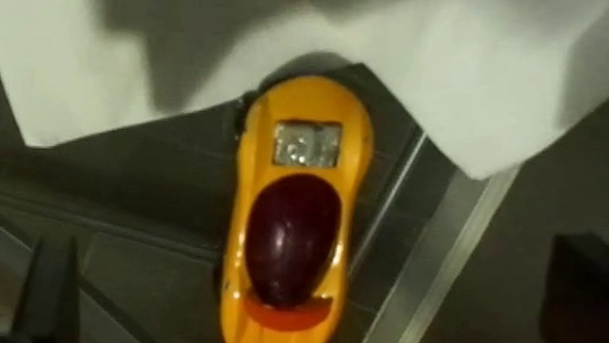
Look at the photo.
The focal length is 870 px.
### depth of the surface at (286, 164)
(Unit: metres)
It's 0.199 m away.

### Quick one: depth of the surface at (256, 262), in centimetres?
20.7 cm from the camera.

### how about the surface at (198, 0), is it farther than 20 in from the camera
Nope

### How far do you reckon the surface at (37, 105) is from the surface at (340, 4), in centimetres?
Around 7.2 cm, point to point.

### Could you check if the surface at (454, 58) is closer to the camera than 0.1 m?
Nope

